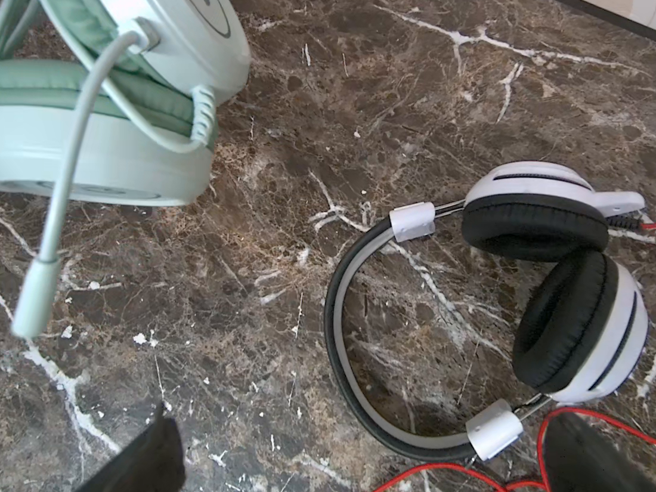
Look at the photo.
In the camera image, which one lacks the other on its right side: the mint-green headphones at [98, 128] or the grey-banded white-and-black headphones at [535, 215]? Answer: The grey-banded white-and-black headphones.
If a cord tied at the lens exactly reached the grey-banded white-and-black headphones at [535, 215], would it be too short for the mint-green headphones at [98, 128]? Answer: No.
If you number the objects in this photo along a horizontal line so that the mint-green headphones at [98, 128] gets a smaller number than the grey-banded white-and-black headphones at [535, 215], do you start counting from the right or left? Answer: Left.
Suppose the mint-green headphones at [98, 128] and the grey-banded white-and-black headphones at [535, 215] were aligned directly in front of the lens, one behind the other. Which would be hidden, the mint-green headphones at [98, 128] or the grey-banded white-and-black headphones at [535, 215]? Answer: The grey-banded white-and-black headphones.
